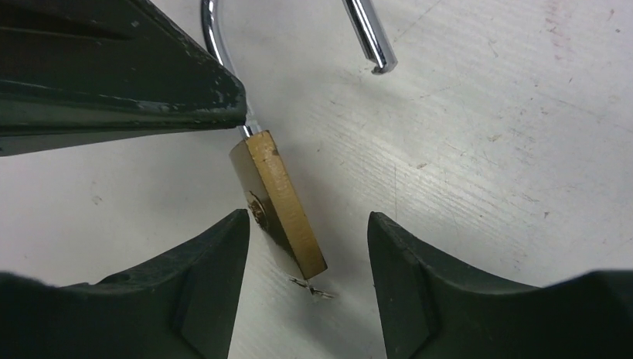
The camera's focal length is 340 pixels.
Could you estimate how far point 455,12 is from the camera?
Roughly 16.5 centimetres.
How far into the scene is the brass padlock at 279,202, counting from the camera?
Roughly 13.0 centimetres.
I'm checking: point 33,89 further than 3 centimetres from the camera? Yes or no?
Yes.
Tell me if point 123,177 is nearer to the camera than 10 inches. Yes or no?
Yes.
